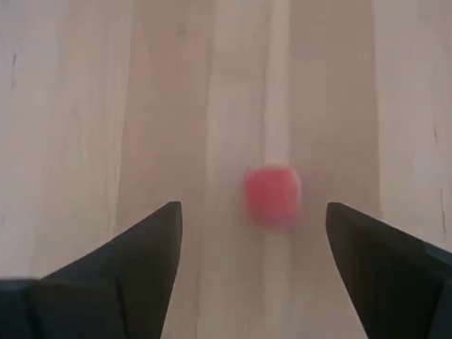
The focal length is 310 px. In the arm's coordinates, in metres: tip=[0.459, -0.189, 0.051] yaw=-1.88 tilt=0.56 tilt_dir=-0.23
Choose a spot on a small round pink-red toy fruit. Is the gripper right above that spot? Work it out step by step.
Small round pink-red toy fruit: at (271, 184)
Spot straight below the gripper: (244, 223)
Offset right in the image: about 0.014 m
Offset up in the image: about 0.019 m
Image right, in the arm's axes = (cos(yaw), sin(yaw)) = (cos(-1.88), sin(-1.88)) = (-0.304, -0.953)
Image up, in the arm's axes = (-sin(yaw), cos(yaw)) = (0.953, -0.304)
Move = offset right * image right + offset up * image up = 0.014 * (-0.304, -0.953) + 0.019 * (0.953, -0.304) = (0.014, -0.019) m
Goal = tip + move = (0.459, -0.189) + (0.014, -0.019) = (0.473, -0.208) m
Length of the move = sqrt(0.014^2 + (-0.019)^2) = 0.024 m
Lined up (within 0.02 m)? 0.024 >= 0.02, so no
